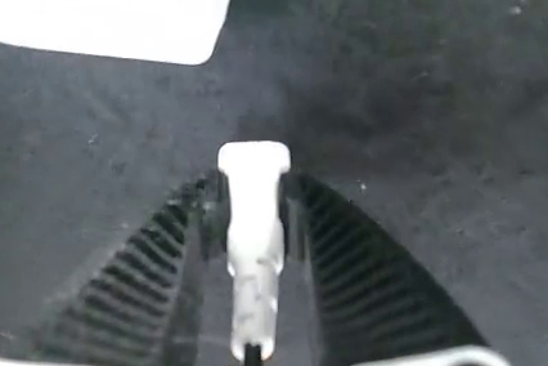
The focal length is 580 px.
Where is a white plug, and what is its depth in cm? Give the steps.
Position in the image: (252, 165)
Edges: (254, 142), (254, 344)
Apparent span = 344 - 142 = 202 px
True span ≈ 4.3 cm
Distance = focal length × true span / apparent span = 580 × 4.3 / 202 = 12.3 cm
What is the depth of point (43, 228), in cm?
17.4
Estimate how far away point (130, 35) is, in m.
0.100
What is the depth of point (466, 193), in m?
0.144
